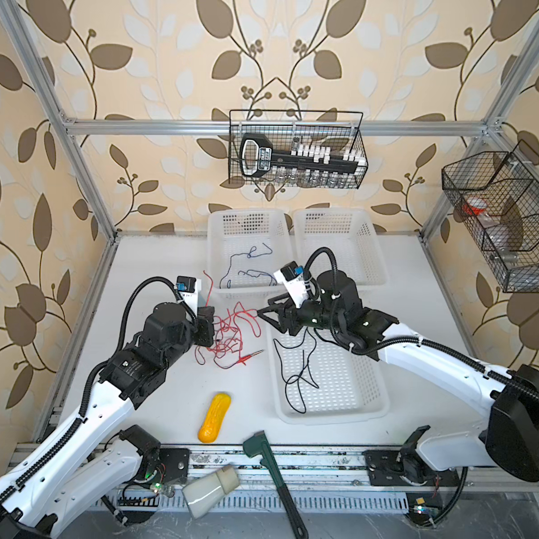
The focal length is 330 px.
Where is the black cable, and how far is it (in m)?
(305, 362), 0.906 m
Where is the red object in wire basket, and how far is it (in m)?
(477, 205), 0.817 m
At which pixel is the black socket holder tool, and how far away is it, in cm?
(257, 156), 85.1 cm
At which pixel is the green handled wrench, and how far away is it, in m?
(258, 444), 0.775 m
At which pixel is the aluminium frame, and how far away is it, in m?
(185, 465), 0.752 m
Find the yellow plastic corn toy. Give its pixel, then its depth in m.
(218, 408), 0.803 m
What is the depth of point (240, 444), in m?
0.779
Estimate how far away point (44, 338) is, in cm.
88.3
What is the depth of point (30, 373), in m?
0.838
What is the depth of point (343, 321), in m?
0.612
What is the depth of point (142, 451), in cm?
63.7
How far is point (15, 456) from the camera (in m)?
0.776
